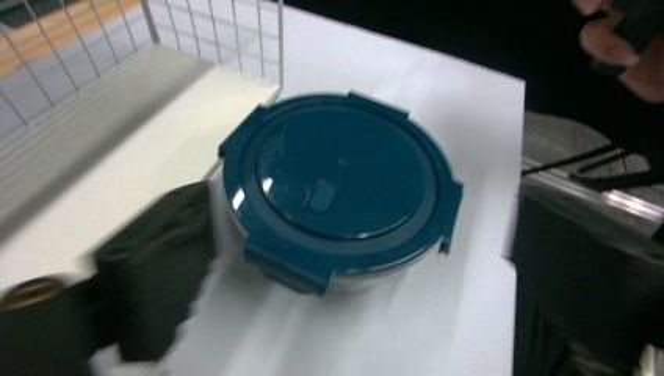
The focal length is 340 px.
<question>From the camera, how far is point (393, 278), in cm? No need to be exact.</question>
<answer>~25 cm</answer>
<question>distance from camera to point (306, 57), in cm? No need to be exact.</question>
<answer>~41 cm</answer>
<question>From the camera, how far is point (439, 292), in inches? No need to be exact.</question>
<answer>~10 in</answer>
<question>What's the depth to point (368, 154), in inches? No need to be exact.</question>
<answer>~9 in</answer>
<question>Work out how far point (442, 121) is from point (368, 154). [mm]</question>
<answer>~177 mm</answer>
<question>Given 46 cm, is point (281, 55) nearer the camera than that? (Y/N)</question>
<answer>Y</answer>
